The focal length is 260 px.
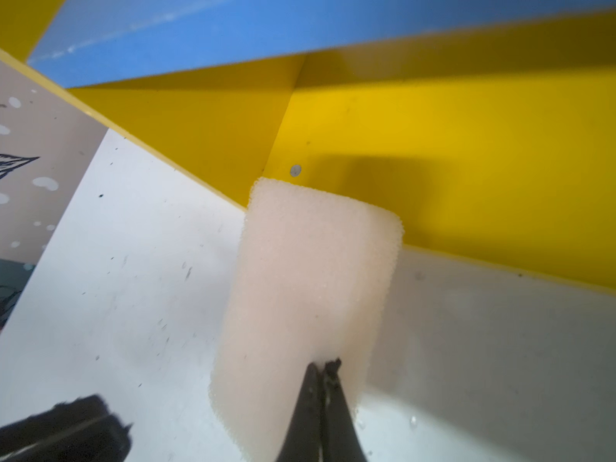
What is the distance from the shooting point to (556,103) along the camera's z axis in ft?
0.435

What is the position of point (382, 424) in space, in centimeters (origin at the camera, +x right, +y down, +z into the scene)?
(4.0, 9.6, 13.7)

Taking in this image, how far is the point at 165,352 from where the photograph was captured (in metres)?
0.219

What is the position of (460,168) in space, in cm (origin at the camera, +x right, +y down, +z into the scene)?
(8.9, -3.4, 14.6)

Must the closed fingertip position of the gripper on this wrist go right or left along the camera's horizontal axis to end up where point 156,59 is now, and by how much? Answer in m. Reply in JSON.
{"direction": "left", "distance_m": 0.044}

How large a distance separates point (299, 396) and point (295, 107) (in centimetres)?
20.4

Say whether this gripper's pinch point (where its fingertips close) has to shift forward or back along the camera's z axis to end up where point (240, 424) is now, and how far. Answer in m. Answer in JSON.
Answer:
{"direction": "forward", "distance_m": 0.026}

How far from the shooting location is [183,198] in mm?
272

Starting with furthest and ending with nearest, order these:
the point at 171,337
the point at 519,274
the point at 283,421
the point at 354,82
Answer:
the point at 171,337 > the point at 354,82 > the point at 519,274 > the point at 283,421

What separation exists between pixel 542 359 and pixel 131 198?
0.385 m

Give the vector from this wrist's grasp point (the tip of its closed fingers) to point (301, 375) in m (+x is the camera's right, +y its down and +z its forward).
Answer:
(-0.006, 0.003, 0.006)

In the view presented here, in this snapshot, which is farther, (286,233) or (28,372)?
(28,372)

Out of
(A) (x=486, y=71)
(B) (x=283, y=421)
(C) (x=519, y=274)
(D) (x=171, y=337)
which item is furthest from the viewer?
(D) (x=171, y=337)

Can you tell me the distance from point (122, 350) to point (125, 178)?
198 millimetres

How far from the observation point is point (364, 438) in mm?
139

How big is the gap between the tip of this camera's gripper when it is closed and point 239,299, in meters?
0.052

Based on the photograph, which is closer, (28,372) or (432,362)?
(432,362)

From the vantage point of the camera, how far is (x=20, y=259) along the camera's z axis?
0.404 metres

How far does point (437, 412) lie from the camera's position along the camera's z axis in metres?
0.128

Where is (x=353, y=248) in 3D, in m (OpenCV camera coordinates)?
(0.017, 0.006, 0.093)

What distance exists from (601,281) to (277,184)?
148 millimetres

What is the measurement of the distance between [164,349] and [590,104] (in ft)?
1.044

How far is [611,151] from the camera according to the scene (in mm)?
116

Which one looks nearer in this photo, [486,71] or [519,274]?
[519,274]

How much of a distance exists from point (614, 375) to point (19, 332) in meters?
0.530

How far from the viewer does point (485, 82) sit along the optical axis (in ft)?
0.504

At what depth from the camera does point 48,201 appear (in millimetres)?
417
